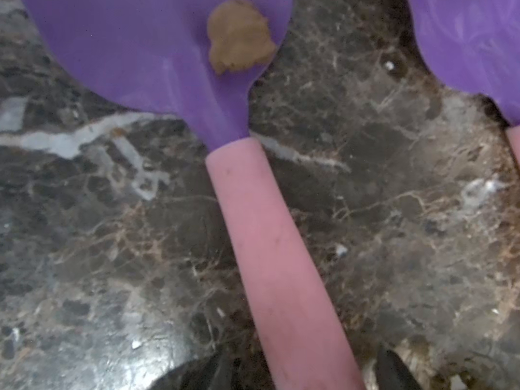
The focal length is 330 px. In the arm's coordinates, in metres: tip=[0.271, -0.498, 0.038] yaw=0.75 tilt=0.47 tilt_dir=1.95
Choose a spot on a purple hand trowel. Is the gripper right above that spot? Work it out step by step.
Purple hand trowel: at (488, 32)
Where the gripper would land: (299, 365)
Error right in the image ~ 0.067 m
Error up in the image ~ 0.097 m
Image right, in the arm's axes = (cos(yaw), sin(yaw)) = (cos(0.75), sin(0.75)) = (0.732, 0.682)
Image up, in the arm's axes = (-sin(yaw), cos(yaw)) = (-0.682, 0.732)
Move = error right * image right + error up * image up = 0.067 * (0.732, 0.682) + 0.097 * (-0.682, 0.732) = (-0.017, 0.117) m
Goal = tip + move = (0.271, -0.498) + (-0.017, 0.117) = (0.254, -0.381) m
Distance to move = sqrt((-0.017)**2 + 0.117**2) = 0.118 m
Lined up (within 0.02 m)? 0.118 >= 0.02, so no
